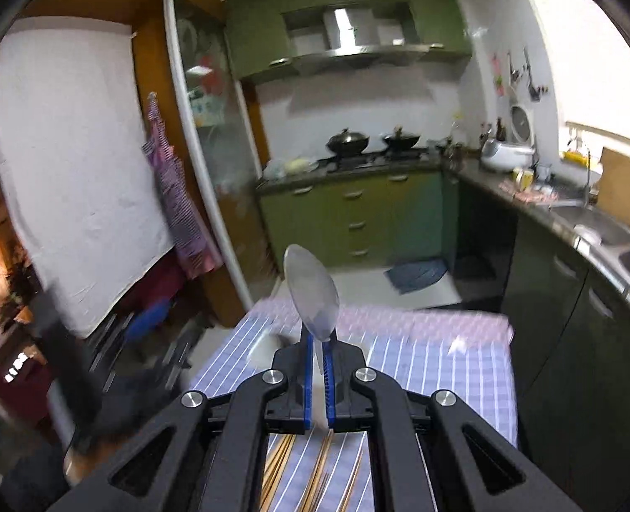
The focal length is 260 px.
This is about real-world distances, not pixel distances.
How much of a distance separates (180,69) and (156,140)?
0.396 metres

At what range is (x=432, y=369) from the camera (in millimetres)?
377

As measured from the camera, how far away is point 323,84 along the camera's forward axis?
1.790 metres

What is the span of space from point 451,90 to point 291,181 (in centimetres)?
163.9

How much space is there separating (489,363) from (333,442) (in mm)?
296

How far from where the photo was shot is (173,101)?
3.266 feet

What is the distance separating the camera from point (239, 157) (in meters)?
1.576

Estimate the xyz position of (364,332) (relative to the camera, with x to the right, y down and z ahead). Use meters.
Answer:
(0.099, 0.154, 0.496)

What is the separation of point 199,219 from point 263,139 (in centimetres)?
109.7

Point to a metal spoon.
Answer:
[311, 293]

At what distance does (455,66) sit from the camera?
1.499m

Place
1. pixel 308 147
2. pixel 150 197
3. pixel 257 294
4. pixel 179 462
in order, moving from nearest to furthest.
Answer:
pixel 179 462 < pixel 150 197 < pixel 257 294 < pixel 308 147

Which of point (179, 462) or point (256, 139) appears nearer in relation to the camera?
point (179, 462)

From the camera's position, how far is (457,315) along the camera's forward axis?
0.470 m

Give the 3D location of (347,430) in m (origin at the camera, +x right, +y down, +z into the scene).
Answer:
(0.010, 0.054, 0.067)

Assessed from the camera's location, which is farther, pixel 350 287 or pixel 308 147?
pixel 308 147

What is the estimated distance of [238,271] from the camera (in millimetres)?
1382

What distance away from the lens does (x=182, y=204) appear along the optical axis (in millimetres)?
1161
